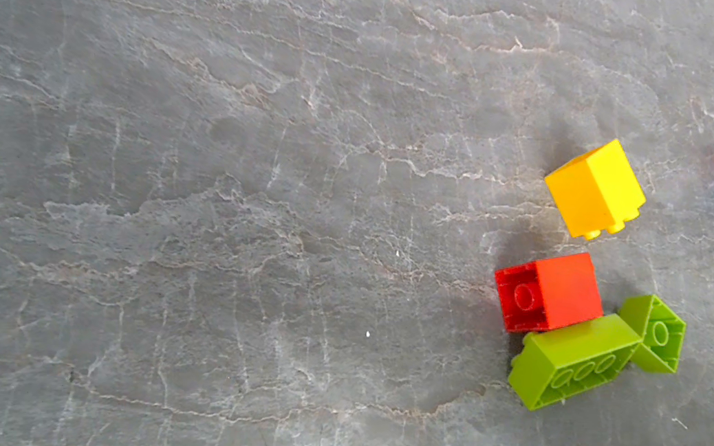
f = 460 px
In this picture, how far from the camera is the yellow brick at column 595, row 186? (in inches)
9.9 inches
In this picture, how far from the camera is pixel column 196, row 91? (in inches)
8.1 inches
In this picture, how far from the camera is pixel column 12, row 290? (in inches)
6.4 inches
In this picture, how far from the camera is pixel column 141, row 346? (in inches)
6.9 inches
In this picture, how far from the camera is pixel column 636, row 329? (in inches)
10.1 inches
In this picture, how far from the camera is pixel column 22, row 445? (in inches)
6.1 inches
